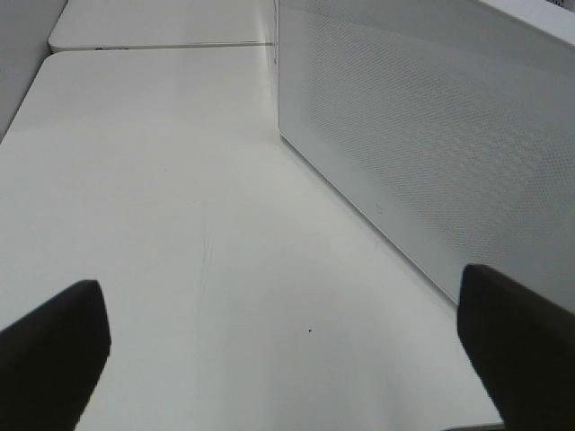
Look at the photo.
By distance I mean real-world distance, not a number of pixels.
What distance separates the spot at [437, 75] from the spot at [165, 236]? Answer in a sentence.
I get 0.303 m.
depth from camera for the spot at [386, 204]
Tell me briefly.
About 0.424 m.
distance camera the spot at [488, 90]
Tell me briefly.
Approximately 0.277 m.
